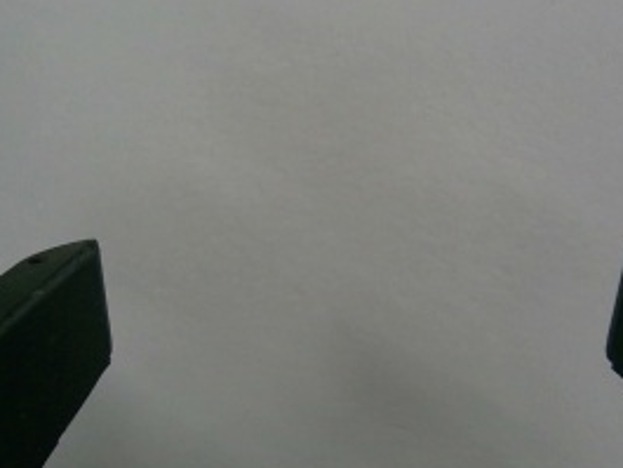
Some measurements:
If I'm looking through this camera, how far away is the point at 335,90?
About 0.185 m
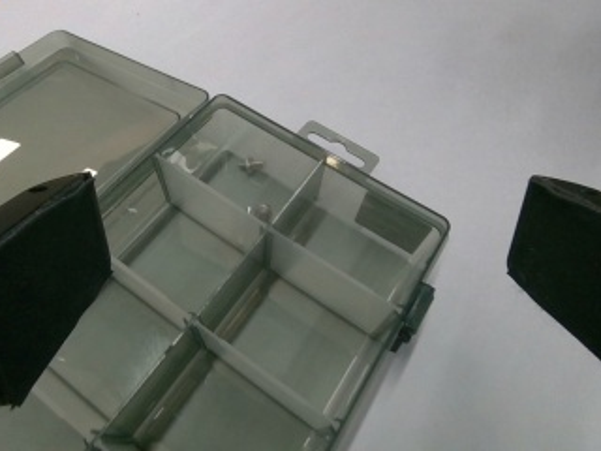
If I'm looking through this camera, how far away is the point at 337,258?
About 0.212 m
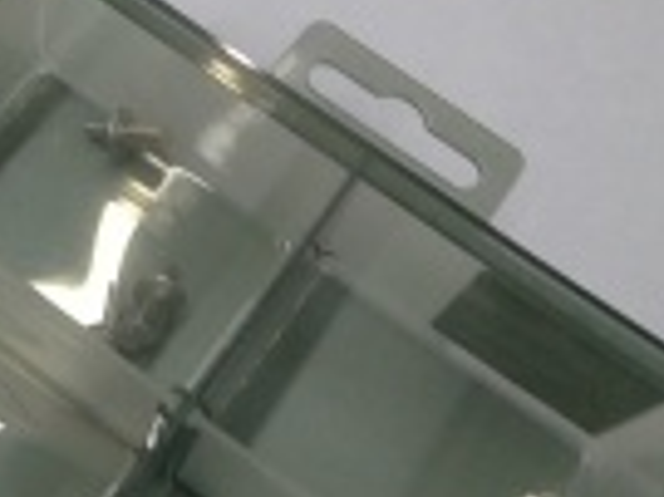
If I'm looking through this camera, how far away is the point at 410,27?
About 0.222 m
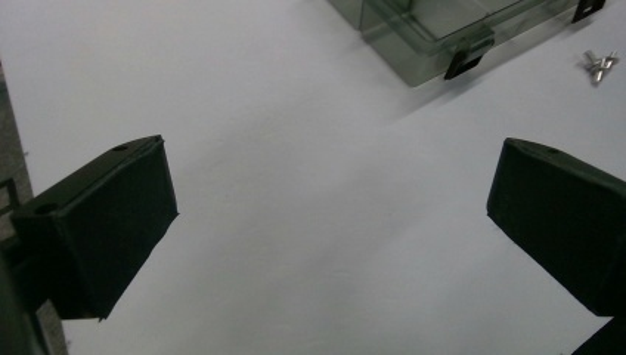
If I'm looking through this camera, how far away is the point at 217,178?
About 0.189 m
